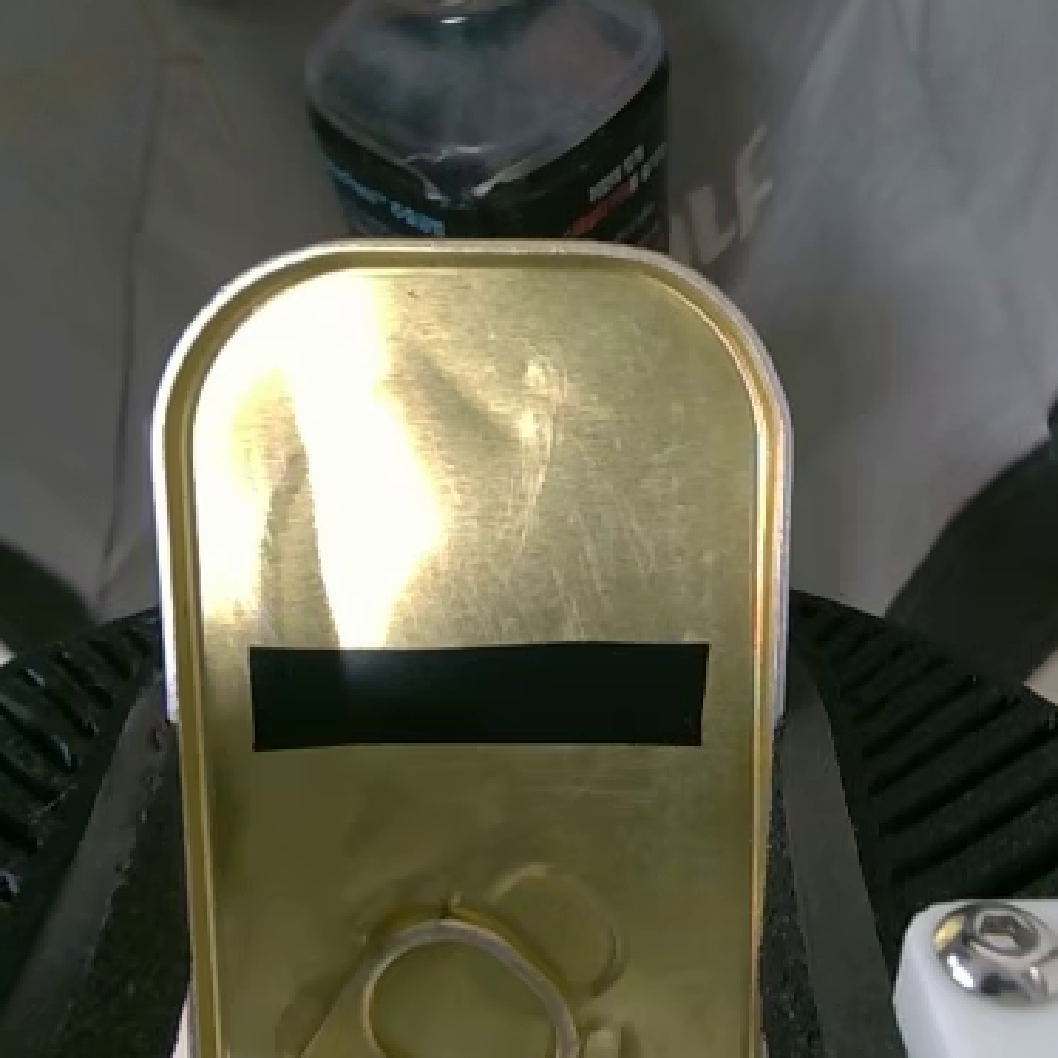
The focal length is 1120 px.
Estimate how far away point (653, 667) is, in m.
0.099
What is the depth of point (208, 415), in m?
0.097
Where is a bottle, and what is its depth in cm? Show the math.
Location: (486, 100)
Edges: (307, 59), (667, 59)
Size in the image = 667 - 307 = 360 px
Actual size ≈ 7.2 cm
Distance = focal length · actual size / size in the image = 1120 · 7.2 / 360 = 22.4 cm
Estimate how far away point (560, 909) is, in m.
0.100
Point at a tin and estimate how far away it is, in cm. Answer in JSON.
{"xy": [486, 863], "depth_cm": 10.0}
